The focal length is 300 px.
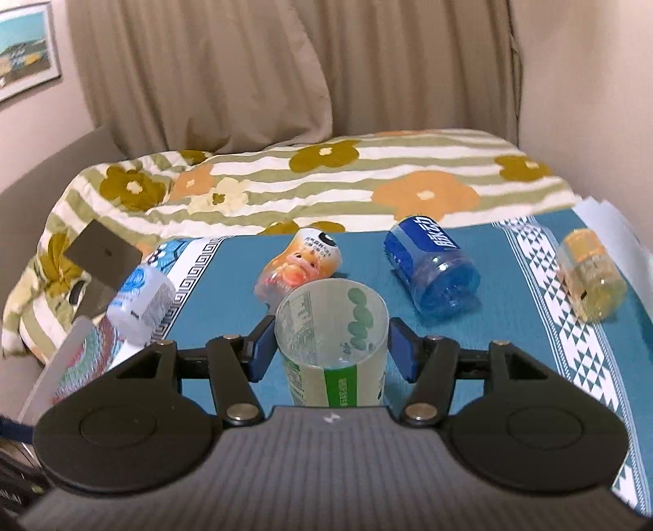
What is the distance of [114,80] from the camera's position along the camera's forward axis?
3.671 ft

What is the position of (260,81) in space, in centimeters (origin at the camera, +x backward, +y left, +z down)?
(-118.1, 31.4, -76.5)

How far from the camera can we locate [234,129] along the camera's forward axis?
138.9 centimetres

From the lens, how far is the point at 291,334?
13.1cm

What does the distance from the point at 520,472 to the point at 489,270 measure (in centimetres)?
29.9

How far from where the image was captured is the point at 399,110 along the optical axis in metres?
1.269

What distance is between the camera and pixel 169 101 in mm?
1254

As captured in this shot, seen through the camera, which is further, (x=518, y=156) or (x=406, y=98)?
(x=406, y=98)

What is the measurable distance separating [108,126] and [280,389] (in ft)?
5.947

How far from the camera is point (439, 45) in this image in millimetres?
1052

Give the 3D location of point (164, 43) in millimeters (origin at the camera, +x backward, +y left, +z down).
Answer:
(-1059, 813, -1031)

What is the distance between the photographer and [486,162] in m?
0.885

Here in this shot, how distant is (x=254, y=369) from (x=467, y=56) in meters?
1.486

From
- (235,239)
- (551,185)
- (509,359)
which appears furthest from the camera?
(551,185)

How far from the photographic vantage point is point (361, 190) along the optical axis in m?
0.857

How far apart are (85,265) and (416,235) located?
0.737 m

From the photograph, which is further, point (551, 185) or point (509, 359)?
point (551, 185)

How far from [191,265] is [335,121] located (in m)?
1.144

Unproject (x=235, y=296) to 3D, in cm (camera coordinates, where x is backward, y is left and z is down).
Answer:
(-33.3, 10.8, 4.9)

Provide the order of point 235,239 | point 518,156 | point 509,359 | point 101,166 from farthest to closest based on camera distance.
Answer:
1. point 101,166
2. point 518,156
3. point 235,239
4. point 509,359

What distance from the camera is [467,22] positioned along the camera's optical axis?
948mm

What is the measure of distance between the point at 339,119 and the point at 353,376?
4.515ft
